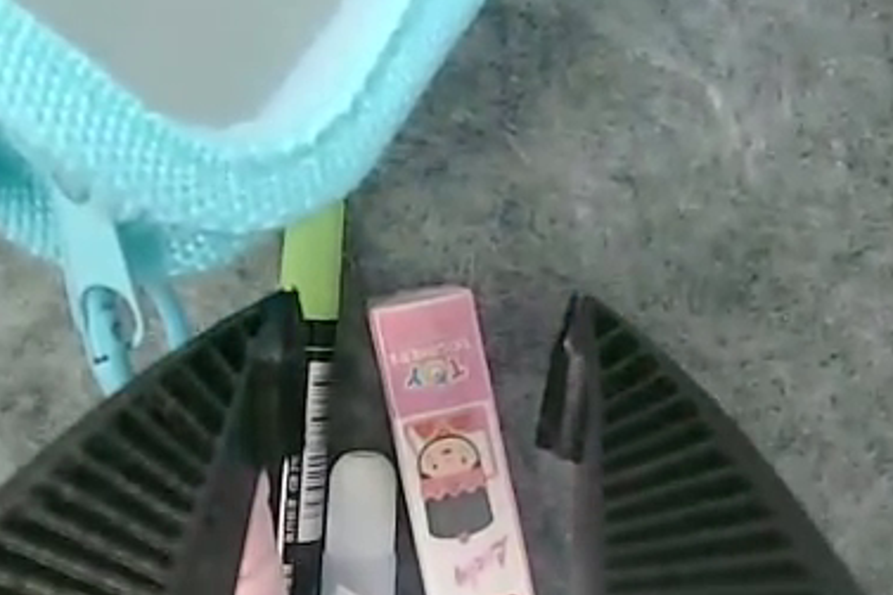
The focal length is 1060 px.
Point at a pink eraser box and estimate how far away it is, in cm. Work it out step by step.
Position in the image: (427, 333)
Opposite edges: (405, 496), (507, 475)
Size in pixels = √((507 − 405)² + (496 − 475)²) = 104 px
Actual size ≈ 1.6 cm
Distance from the camera = focal length × actual size ÷ size in pixels = 1060 × 1.6 ÷ 104 = 16.3 cm
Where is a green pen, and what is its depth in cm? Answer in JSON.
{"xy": [316, 242], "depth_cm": 17.4}
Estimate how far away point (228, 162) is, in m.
0.10
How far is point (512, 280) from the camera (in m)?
0.18
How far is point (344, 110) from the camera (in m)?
0.11
